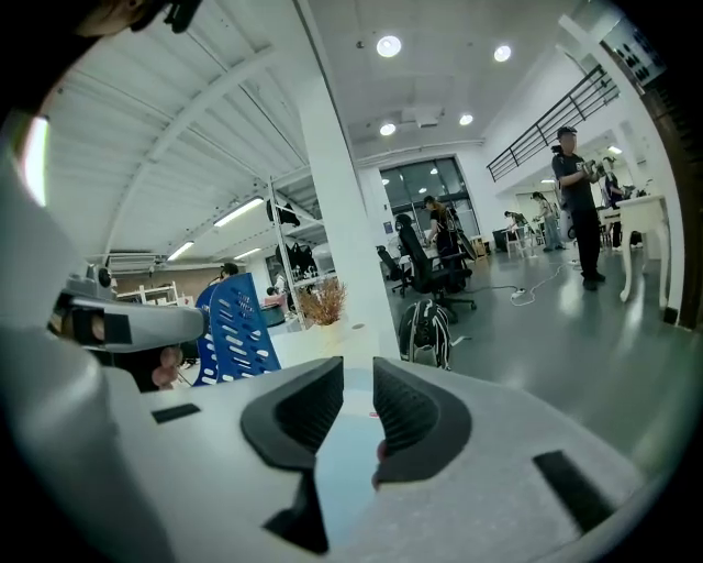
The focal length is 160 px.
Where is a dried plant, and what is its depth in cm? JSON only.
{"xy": [321, 306], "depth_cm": 58.9}
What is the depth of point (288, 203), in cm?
153.9
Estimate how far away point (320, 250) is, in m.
1.329
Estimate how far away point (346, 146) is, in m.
0.897
